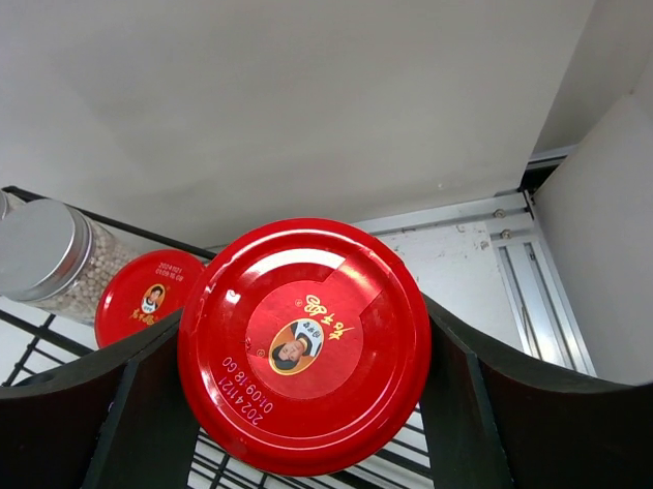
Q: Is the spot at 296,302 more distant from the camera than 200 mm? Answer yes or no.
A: No.
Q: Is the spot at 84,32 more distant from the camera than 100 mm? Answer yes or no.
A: Yes.
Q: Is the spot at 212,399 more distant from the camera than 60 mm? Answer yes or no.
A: Yes.
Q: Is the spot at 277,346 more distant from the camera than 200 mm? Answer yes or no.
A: No.
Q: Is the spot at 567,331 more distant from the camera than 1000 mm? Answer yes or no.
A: No.
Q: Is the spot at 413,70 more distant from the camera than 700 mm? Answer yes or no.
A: No.
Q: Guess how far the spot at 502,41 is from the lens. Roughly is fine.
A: 331 mm or so.
